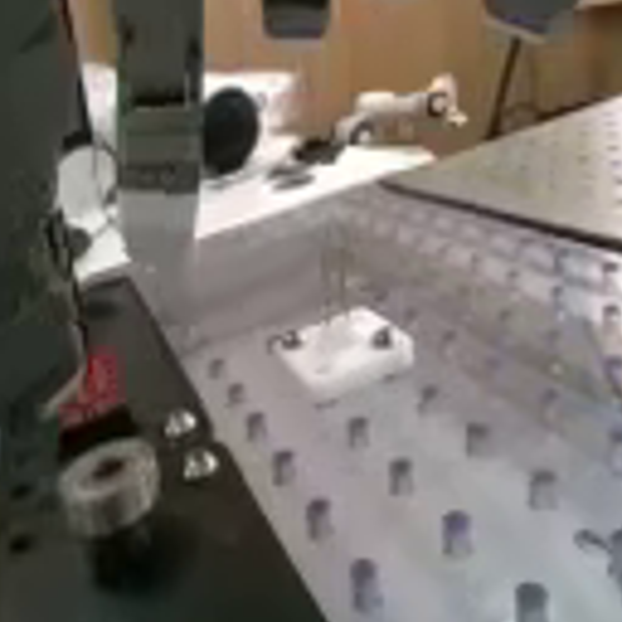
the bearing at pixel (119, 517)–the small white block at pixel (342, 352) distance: 10.1 centimetres
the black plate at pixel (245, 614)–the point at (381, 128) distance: 264.4 centimetres
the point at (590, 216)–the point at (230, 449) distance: 20.8 centimetres
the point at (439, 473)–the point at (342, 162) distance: 76.0 centimetres
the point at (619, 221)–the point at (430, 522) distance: 19.8 centimetres
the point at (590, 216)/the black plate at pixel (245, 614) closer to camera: the black plate at pixel (245, 614)
